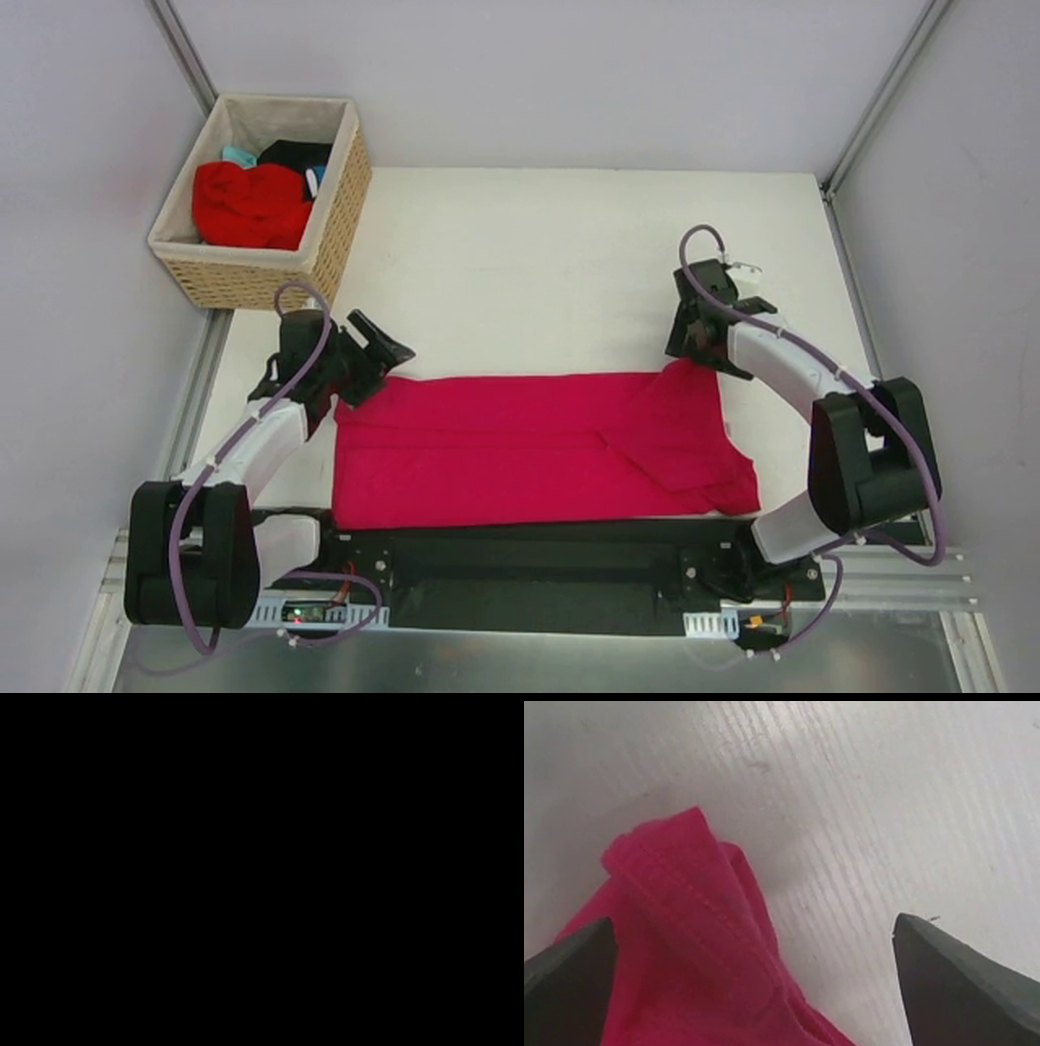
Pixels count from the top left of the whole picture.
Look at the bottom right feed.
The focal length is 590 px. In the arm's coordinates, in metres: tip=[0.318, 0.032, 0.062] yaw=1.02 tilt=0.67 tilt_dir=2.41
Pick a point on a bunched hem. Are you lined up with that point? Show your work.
Bunched hem: at (690, 900)
Going straight down, the gripper lands at: (738, 881)
Error right in the image ≈ -0.016 m
Error up in the image ≈ 0.003 m
Image right, in the arm's axes = (cos(yaw), sin(yaw)) = (cos(1.02), sin(1.02)) = (0.523, 0.852)
Image up, in the arm's axes = (-sin(yaw), cos(yaw)) = (-0.852, 0.523)
Move = error right × image right + error up × image up = -0.016 × (0.523, 0.852) + 0.003 × (-0.852, 0.523) = (-0.011, -0.012) m
New position = tip + move = (0.318, 0.032) + (-0.011, -0.012) = (0.307, 0.020) m
Distance to move = √((-0.011)² + (-0.012)²) = 0.016 m
Lined up (within 0.02 m)? 0.016 < 0.02, so yes
